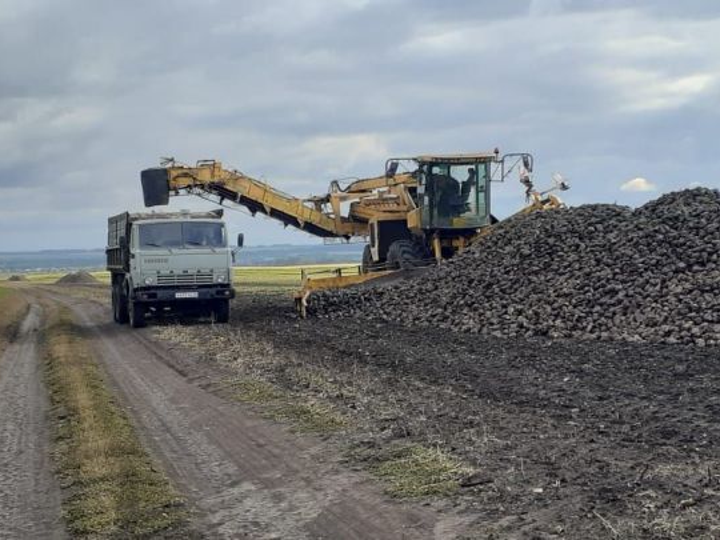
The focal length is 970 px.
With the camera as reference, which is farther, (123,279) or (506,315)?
(123,279)

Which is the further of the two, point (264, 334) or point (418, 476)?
point (264, 334)

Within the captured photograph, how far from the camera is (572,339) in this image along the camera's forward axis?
17.2 metres

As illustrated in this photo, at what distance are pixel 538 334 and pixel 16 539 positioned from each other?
1262 centimetres

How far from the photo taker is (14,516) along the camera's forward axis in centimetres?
763

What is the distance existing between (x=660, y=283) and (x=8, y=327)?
849 inches

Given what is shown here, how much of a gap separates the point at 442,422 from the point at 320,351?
7529 millimetres

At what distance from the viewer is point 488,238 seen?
2542 centimetres

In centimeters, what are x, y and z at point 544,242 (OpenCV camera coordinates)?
(429, -65, 2244)

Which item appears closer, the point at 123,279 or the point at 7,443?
the point at 7,443

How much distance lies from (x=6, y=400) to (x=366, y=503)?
8.30 meters

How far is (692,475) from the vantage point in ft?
24.2

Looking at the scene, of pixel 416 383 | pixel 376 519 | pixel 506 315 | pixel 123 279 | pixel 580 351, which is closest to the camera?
pixel 376 519

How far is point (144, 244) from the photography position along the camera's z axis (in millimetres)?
24648

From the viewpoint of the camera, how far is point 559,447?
875 centimetres

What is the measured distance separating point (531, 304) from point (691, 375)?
7257 millimetres

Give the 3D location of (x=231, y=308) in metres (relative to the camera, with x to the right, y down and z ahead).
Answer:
(-4.30, 1.29, 32.42)

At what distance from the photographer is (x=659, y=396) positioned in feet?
36.1

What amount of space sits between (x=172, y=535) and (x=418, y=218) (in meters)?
20.4

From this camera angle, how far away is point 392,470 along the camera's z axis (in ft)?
27.6

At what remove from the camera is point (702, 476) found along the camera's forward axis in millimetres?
7315

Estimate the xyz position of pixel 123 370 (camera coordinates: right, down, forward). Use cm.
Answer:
(-411, 174, 1685)

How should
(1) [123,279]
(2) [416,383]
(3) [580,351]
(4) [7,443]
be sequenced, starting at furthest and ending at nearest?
(1) [123,279]
(3) [580,351]
(2) [416,383]
(4) [7,443]
